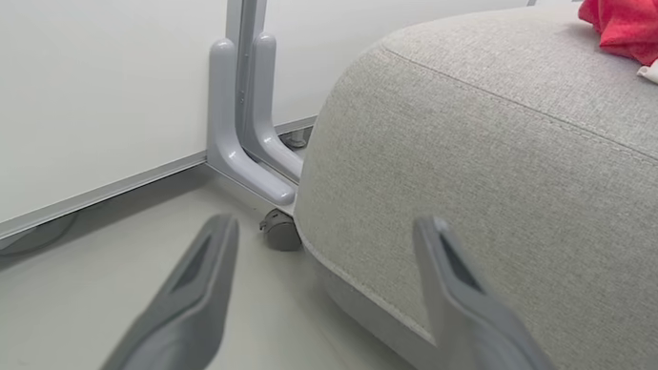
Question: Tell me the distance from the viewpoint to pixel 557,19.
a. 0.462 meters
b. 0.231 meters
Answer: a

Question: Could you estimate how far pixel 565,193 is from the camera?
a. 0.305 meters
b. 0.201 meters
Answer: a

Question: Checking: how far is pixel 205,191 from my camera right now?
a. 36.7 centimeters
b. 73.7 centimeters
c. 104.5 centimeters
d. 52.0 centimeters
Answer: b

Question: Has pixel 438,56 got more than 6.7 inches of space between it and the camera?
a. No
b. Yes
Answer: b

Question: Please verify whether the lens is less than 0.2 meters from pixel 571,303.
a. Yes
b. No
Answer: b

